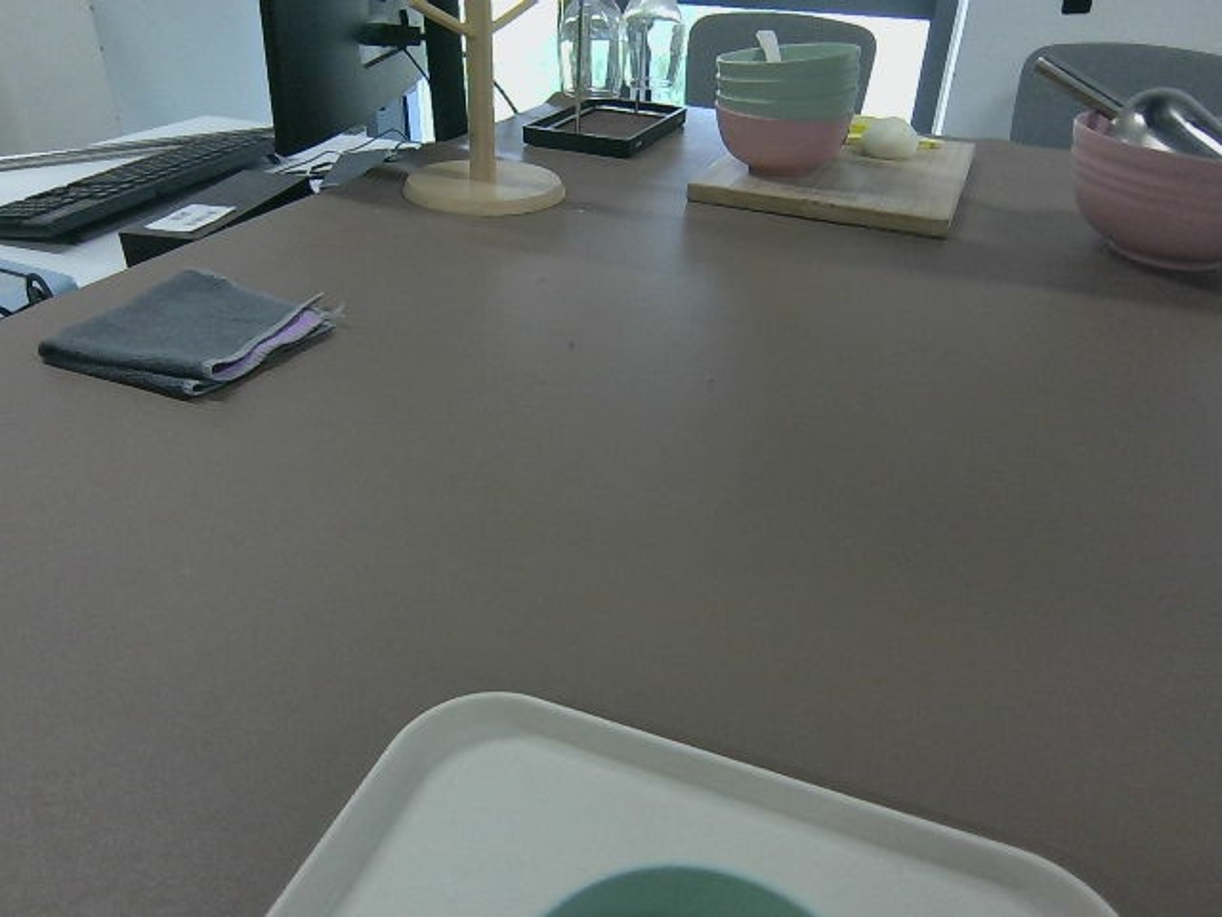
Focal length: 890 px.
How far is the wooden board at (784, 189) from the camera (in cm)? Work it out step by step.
Actual span ≈ 26.1 cm
Endpoints: (688, 189), (961, 189)
Span in the image = 961 - 688 = 273 px
Distance from the camera = focal length · actual span / span in the image = 890 · 26.1 / 273 = 85.1 cm
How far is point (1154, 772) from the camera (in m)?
0.296
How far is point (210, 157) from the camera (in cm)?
116.8
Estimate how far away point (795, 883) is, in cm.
25.6
